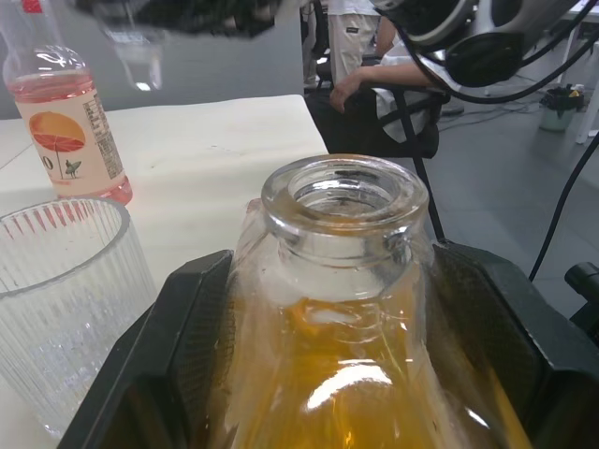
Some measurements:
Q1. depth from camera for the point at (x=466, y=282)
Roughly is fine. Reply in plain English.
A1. The depth of the point at (x=466, y=282) is 75 mm.

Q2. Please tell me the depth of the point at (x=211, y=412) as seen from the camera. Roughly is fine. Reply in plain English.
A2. The distance between the lens and the point at (x=211, y=412) is 66 mm.

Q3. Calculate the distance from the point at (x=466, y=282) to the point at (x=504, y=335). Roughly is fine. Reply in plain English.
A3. As the crow flies, the point at (x=466, y=282) to the point at (x=504, y=335) is 14 mm.

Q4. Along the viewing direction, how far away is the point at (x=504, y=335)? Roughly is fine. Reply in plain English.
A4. From the viewpoint of this photo, the point at (x=504, y=335) is 63 mm away.

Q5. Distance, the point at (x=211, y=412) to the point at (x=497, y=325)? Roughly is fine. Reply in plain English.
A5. The point at (x=211, y=412) and the point at (x=497, y=325) are 53 mm apart.

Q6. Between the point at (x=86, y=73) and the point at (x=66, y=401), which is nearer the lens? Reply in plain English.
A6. Checking the point at (x=66, y=401) against the point at (x=86, y=73), the one with less depth is the point at (x=66, y=401).

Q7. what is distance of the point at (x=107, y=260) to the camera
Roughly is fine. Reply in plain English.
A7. The point at (x=107, y=260) sits 135 mm from the camera.

